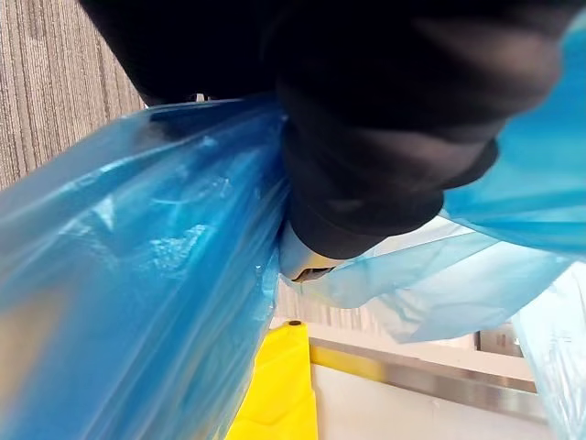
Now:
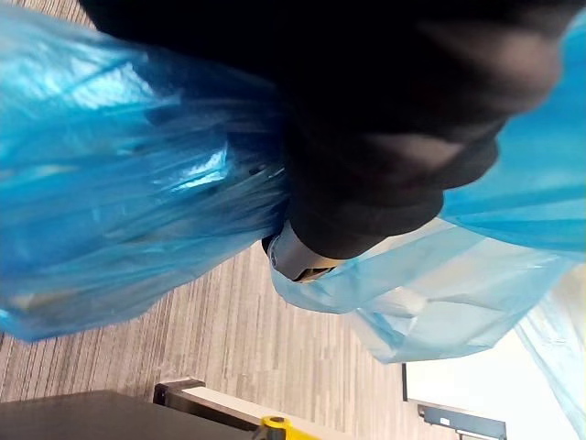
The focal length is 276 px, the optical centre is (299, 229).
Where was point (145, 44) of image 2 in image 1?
moved
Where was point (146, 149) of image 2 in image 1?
moved
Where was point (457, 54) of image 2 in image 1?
on the gripper
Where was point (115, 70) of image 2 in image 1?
moved
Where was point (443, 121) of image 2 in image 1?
on the gripper
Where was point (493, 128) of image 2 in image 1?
on the gripper
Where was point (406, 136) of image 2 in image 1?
on the gripper
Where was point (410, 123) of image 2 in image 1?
on the gripper
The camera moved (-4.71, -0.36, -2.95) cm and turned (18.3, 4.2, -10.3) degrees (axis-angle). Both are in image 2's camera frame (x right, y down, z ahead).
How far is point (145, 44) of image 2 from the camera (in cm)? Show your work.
Same point in image 1: it moved, so can't triangulate
Depth by eye ~ 7.8 cm
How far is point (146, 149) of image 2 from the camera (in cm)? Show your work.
Same point in image 1: it moved, so can't triangulate
Depth by eye ~ 9.3 cm
